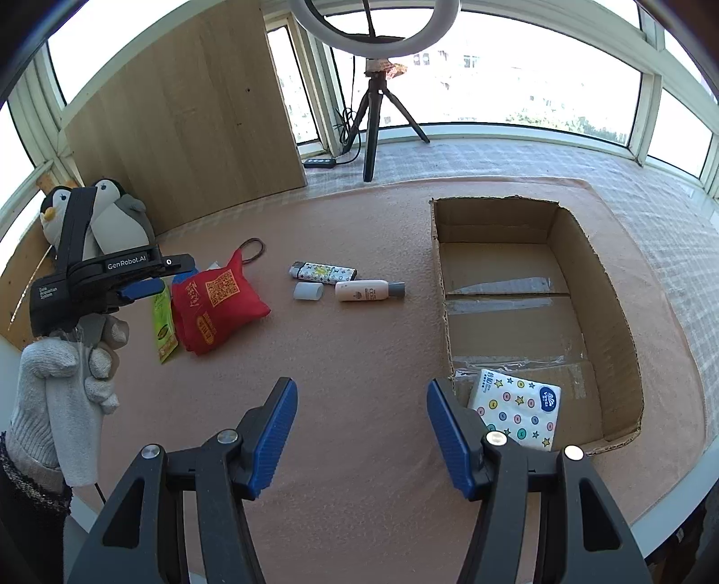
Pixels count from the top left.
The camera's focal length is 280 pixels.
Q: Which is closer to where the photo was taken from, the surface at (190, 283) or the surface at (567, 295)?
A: The surface at (567, 295)
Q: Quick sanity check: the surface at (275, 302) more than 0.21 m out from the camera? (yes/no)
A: Yes
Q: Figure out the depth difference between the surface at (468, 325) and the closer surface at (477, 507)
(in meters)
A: Approximately 0.088 m
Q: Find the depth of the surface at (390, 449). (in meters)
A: Approximately 0.212 m
